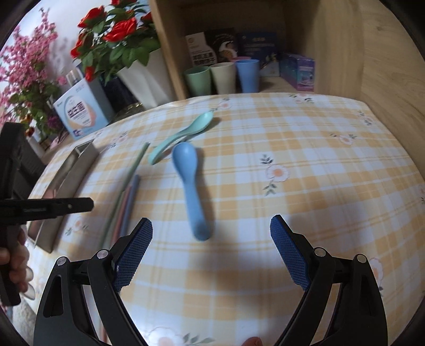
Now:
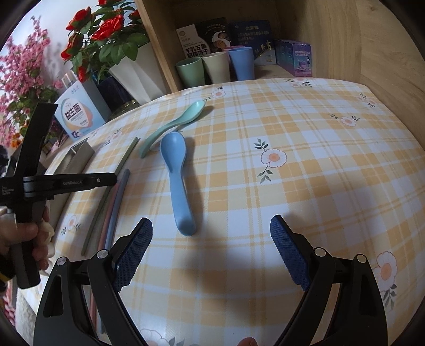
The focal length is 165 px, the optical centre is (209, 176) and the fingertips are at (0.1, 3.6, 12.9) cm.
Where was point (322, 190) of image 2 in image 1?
[320, 203]
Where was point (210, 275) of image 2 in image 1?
[223, 275]
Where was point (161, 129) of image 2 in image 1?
[171, 138]
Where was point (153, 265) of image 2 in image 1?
[168, 267]
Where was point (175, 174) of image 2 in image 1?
[188, 184]
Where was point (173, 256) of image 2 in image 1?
[188, 259]
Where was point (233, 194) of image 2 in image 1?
[241, 205]
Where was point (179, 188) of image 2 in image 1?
[193, 197]
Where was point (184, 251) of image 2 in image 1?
[198, 254]
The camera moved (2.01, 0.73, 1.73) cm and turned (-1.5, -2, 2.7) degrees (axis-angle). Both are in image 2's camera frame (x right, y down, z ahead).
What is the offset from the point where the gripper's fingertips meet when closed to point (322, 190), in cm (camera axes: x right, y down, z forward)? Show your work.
Match in image 1: (320, 203)
Lens distortion: too large to triangulate
Depth ~ 13.4 cm
Right of the camera ~ 11.2 cm
Down from the camera ~ 1.3 cm
Offset = (right, down, depth) - fingertips = (11.2, 1.3, 13.4) - (0.1, 3.6, 12.9) = (11.1, -2.3, 0.5) cm
Between the fingers? no
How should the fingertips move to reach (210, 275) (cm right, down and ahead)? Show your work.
Match in image 1: (223, 275)
Lens distortion: too large to triangulate
Depth ~ 11.5 cm
Right of the camera ~ 0.1 cm
Down from the camera ~ 7.9 cm
Offset = (right, down, depth) - fingertips = (0.1, 7.9, 11.5) - (0.1, 3.6, 12.9) = (0.0, 4.3, -1.4) cm
Between the fingers? no
